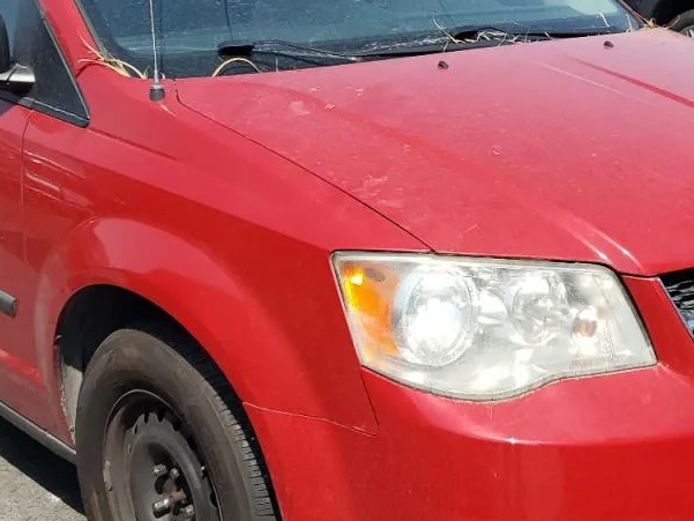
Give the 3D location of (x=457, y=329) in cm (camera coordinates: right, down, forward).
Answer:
(19, 12, 201)

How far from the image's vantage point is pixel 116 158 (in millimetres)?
2501

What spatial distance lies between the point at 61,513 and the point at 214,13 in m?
1.47

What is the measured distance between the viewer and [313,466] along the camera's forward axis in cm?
211

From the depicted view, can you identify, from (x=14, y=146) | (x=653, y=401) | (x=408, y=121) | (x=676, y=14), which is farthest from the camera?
(x=676, y=14)

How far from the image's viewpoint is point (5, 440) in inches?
151

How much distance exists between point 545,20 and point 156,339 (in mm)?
1570

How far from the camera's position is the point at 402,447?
1982mm

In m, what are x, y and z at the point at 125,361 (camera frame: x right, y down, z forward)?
(-0.46, 0.21, 2.48)

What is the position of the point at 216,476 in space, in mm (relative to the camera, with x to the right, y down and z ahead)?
(-251, 416, 2288)

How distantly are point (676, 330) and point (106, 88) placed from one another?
132cm

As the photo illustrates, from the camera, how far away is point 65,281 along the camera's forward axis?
266 centimetres

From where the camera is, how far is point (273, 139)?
7.54 ft

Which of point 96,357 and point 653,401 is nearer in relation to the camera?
point 653,401

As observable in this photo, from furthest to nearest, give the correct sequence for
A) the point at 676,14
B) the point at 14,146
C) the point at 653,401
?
the point at 676,14
the point at 14,146
the point at 653,401

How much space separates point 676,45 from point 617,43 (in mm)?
187

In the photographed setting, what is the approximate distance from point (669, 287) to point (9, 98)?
5.43 feet

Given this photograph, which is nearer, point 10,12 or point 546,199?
point 546,199

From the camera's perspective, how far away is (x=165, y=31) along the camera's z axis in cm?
275

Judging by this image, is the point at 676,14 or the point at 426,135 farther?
the point at 676,14

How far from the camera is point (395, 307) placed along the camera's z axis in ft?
6.64

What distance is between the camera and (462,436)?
1934 millimetres

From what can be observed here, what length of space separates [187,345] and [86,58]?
752mm
